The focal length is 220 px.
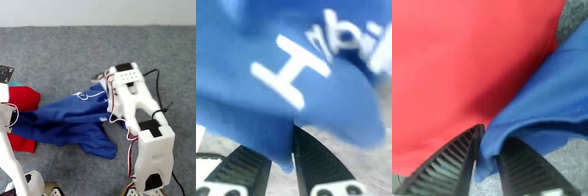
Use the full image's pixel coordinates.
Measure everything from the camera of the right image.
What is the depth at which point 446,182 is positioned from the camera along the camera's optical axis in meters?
0.087

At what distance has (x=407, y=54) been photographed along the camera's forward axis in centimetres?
11.8

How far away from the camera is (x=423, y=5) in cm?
11.4

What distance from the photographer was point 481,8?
0.118m

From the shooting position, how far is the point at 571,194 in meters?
0.077

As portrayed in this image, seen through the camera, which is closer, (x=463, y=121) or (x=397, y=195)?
(x=397, y=195)

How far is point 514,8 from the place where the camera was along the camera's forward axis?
12.4 centimetres

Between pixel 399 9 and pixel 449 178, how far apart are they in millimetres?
86

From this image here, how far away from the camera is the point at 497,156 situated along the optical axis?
11.4 centimetres

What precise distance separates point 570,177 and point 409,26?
0.188 m

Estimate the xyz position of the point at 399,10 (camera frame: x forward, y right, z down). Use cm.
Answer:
(11.3, -4.6, -4.4)

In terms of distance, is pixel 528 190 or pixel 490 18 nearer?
pixel 528 190

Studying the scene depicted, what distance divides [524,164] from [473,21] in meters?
0.077

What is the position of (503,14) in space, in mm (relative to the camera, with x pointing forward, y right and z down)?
(123, 8, -47)

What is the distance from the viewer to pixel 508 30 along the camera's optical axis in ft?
0.420

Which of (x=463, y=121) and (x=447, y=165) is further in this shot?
(x=463, y=121)

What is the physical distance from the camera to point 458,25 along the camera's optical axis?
0.117 meters

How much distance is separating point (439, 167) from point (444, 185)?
0.42 inches

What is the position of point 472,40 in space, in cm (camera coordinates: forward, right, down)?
(12.2, -1.0, -3.2)
